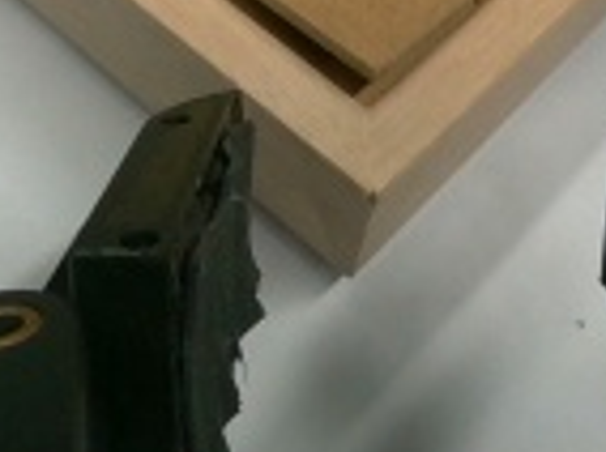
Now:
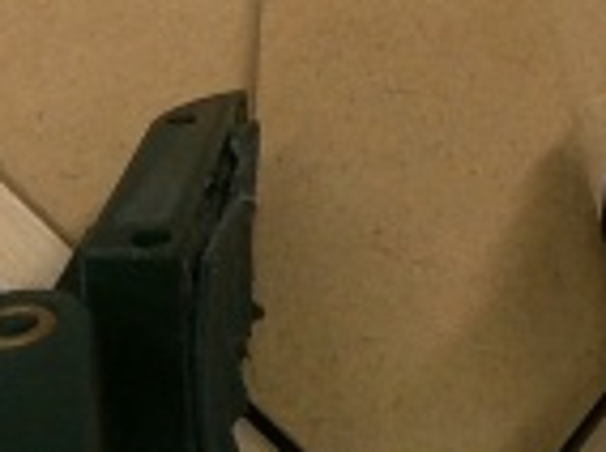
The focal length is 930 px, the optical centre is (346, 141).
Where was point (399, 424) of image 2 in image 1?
out of view
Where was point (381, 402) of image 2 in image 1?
out of view
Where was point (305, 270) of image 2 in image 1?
out of view
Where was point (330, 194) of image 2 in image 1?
out of view
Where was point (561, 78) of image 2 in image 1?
out of view
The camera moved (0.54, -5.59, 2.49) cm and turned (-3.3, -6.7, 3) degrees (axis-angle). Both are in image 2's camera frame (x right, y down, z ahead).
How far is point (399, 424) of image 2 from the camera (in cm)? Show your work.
In image 1: out of view, so can't triangulate
Depth by eye ~ 8.6 cm
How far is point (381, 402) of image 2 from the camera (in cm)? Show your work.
In image 1: out of view, so can't triangulate
Depth by eye ~ 8.7 cm
